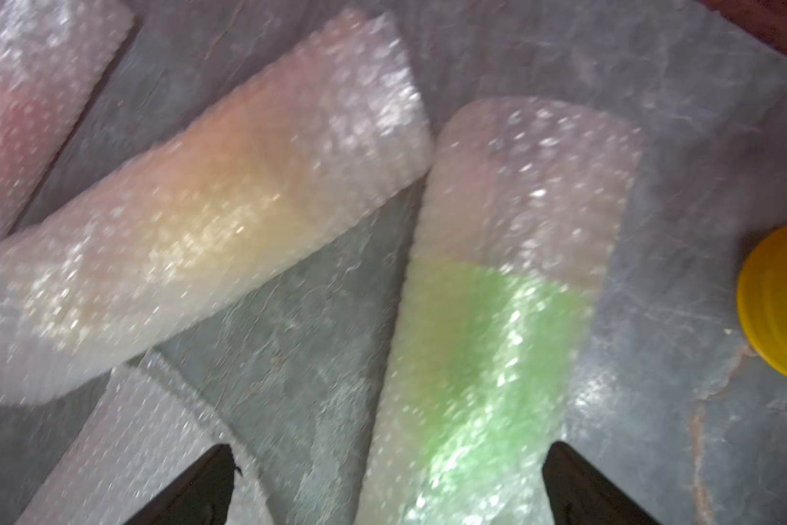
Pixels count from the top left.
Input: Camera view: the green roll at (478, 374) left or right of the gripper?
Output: Right for the green roll at (478, 374).
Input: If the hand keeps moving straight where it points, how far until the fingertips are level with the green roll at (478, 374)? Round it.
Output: The green roll at (478, 374): 0.04 m.
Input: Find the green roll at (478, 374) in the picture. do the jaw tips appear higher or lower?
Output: The jaw tips are lower in the picture.
